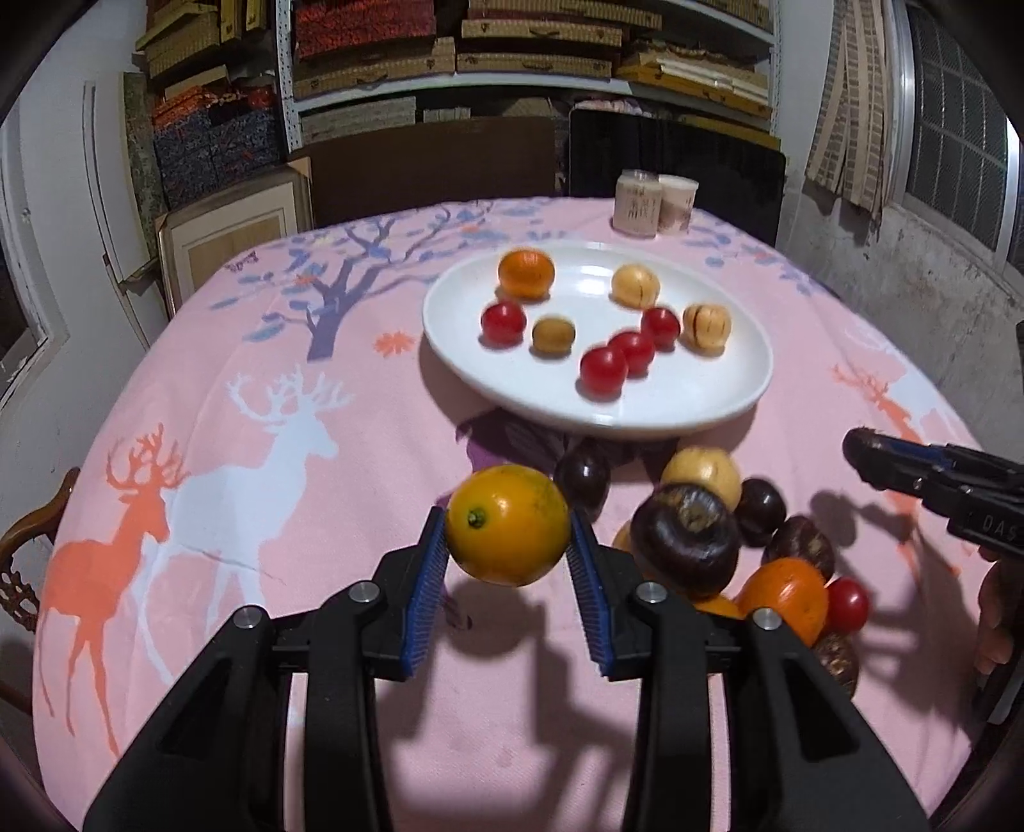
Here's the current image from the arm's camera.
1. From this vantage point, how far off is the orange fruit at pixel [507, 525], in centimetres?
10.0
2. teleop here, will the orange fruit at pixel [507, 525] fit between the pads at 6 cm open? Write 1 for yes and 0 for no.
1
